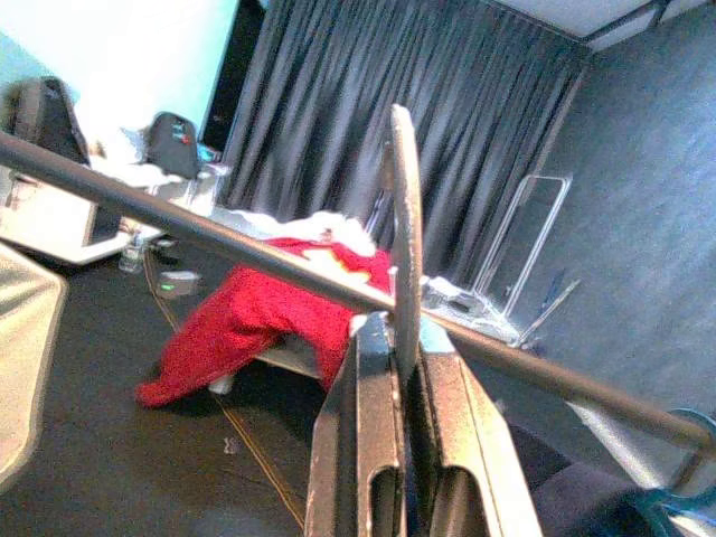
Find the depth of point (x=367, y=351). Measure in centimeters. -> around 8.1 centimeters
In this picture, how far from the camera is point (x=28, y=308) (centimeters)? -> around 39.2 centimeters
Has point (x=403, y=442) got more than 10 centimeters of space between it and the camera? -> no
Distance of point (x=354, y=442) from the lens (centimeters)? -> around 6.7 centimeters
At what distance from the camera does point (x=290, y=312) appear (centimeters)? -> around 130.3 centimeters
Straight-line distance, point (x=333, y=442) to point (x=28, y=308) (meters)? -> around 0.425 meters
